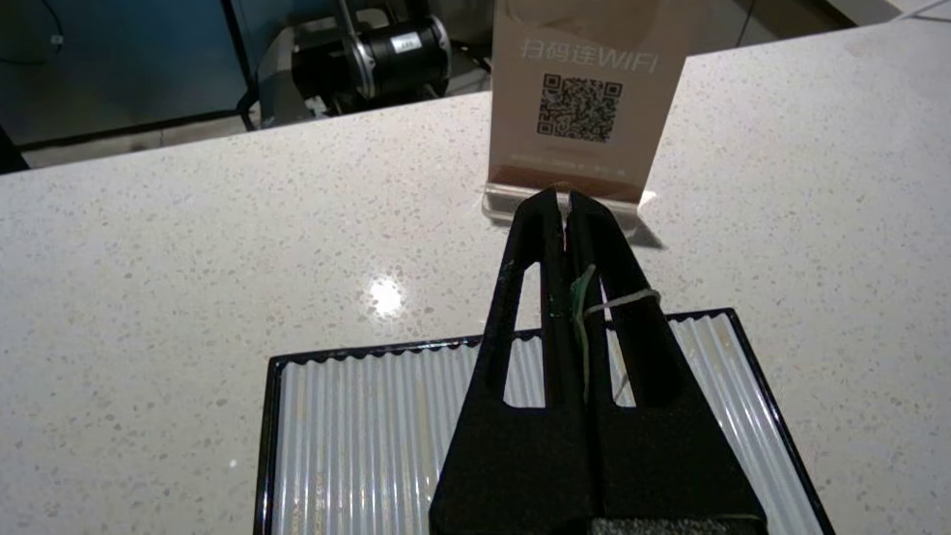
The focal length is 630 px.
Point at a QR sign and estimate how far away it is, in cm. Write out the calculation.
Location: (578, 105)
Endpoints: (539, 102), (616, 113)
Size in pixels = sqrt((616 - 539)**2 + (113 - 102)**2) = 78 px
True size ~ 4.4 cm
Distance = focal length * true size / size in pixels = 630 * 4.4 / 78 = 35.5 cm
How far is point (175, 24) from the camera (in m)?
1.530
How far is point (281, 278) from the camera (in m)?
0.365
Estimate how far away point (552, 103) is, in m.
0.360
